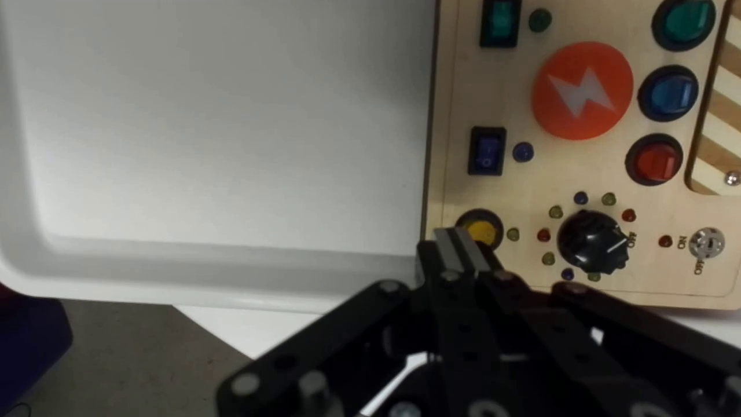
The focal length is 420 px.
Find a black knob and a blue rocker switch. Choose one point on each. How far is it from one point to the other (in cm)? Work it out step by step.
Black knob: at (591, 240), depth ≈ 18.8 cm
Blue rocker switch: at (485, 152), depth ≈ 19.1 cm
Gap across the image ≈ 6.1 cm
Depth gap = 19.1 − 18.8 = 0.3 cm
Straight-line distance = √(gap across the image² + depth gap²) = √(6.1² + 0.3²) = 6.1 cm
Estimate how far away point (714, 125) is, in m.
0.178
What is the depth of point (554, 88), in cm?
18.1
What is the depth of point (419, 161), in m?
0.221
